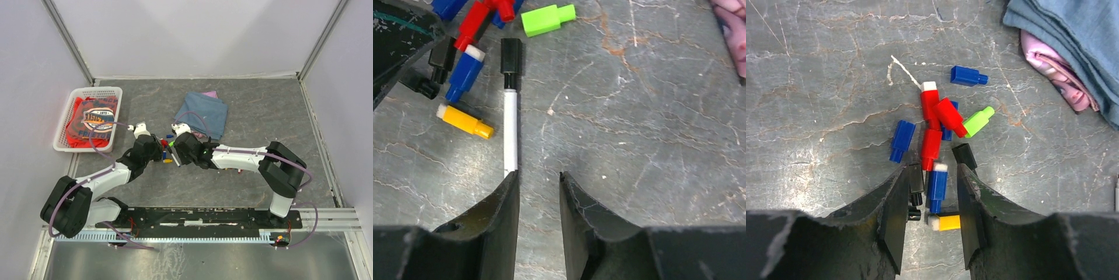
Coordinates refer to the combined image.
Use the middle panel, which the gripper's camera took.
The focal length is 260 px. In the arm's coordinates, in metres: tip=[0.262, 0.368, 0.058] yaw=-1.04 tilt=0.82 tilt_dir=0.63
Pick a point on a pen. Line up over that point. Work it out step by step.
Pen: at (511, 132)
Spot straight below the gripper: (546, 169)
Gap right in the image: about -0.024 m
Gap up in the image: about 0.027 m
Image right, in the arm's axes = (cos(yaw), sin(yaw)) = (cos(-1.04), sin(-1.04)) = (0.506, -0.862)
Image up, in the arm's axes = (-sin(yaw), cos(yaw)) = (0.862, 0.506)
Move = gap right * image right + gap up * image up = -0.024 * (0.506, -0.862) + 0.027 * (0.862, 0.506) = (0.011, 0.034) m
Target = tip + move = (0.262, 0.368) + (0.011, 0.034) = (0.273, 0.402) m
Distance to move = sqrt(0.011^2 + 0.034^2) = 0.036 m
Already lined up (within 0.02 m)? 0.036 >= 0.02, so no
